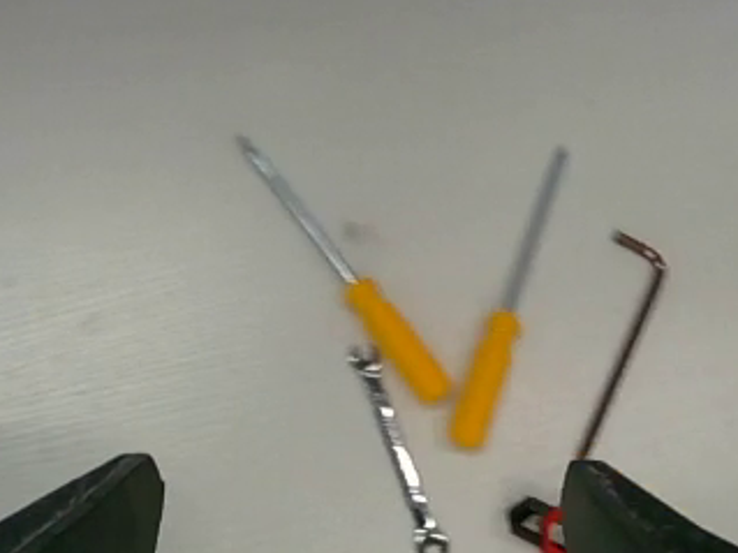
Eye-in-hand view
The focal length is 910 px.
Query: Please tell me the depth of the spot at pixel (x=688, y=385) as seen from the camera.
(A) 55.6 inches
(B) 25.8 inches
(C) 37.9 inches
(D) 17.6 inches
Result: (D)
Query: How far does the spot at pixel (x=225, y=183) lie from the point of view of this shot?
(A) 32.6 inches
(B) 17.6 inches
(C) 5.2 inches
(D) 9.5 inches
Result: (B)
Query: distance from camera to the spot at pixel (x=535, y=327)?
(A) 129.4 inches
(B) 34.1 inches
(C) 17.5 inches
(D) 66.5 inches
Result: (C)
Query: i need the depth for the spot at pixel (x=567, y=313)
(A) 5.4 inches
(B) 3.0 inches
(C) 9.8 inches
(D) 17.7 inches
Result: (D)
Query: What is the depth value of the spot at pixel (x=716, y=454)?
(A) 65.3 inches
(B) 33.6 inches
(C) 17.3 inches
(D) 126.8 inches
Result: (C)
